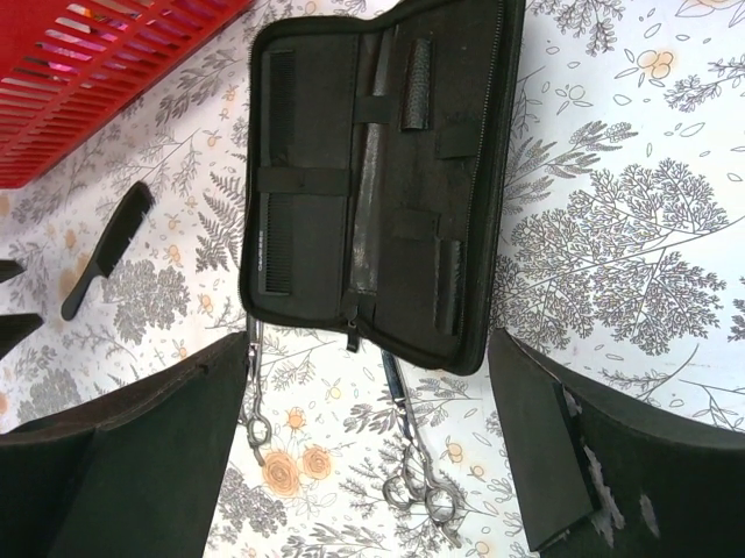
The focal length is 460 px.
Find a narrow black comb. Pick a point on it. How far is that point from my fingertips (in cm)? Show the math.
Where the fingertips would meet: pixel (368, 342), depth ≈ 14.9 cm
Narrow black comb: pixel (275, 217), depth ≈ 34.9 cm
Ahead = object depth - fingertip depth = 34.9 - 14.9 = 20.0 cm
Right of the fingertips ≈ -7.3 cm
Down from the fingertips ≈ -7.0 cm
Straight-line distance = sqrt(ahead^2 + right^2 + down^2) = sqrt(20.0^2 + (-7.3)^2 + (-7.0)^2) = 22.4 cm
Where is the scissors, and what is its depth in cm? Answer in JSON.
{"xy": [440, 496], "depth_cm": 32.1}
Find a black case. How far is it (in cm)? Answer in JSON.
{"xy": [378, 130], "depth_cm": 30.6}
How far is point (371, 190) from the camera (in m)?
0.312
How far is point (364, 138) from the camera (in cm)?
31.2
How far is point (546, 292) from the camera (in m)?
0.276
